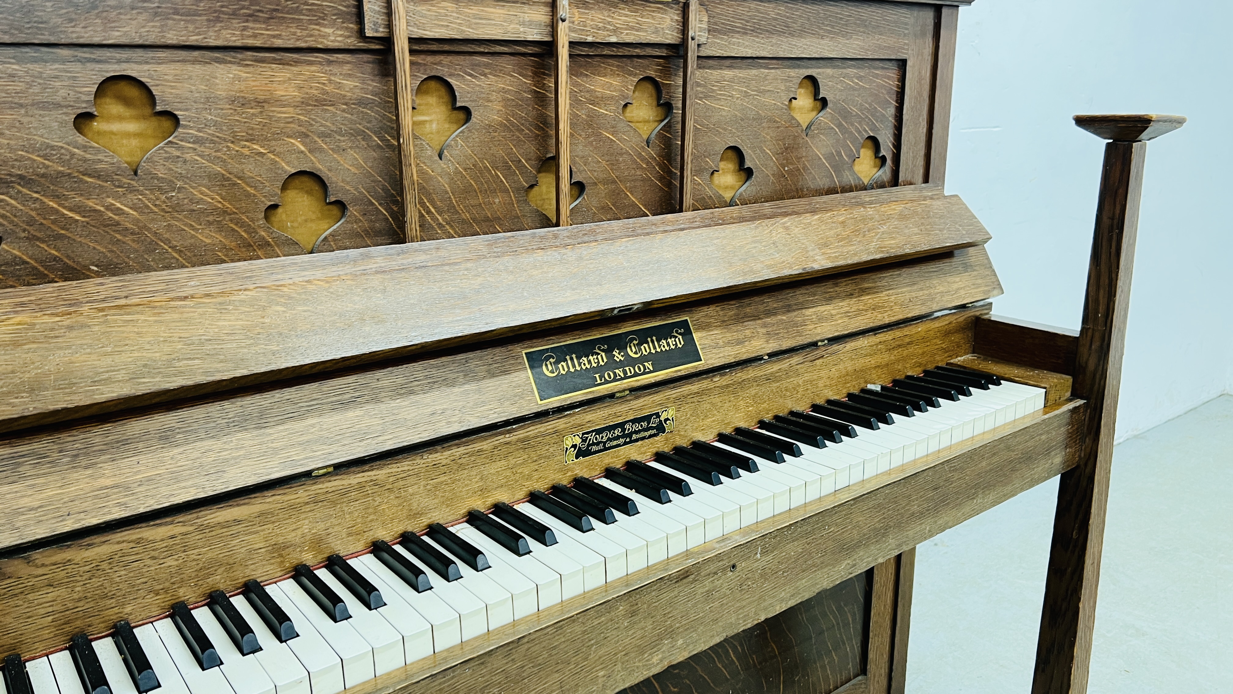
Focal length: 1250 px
open gripper how much for the black piano key at (793, 434)?
My estimate is 1.3 centimetres.

Ignore everything else; how wide is the carved trefoil cutout at (126, 120)?
Somewhere near 6.4 centimetres.

I need to know which is nearer the camera, the carved trefoil cutout at (126, 120) or the brass nameplate at (610, 358).
Should be the carved trefoil cutout.

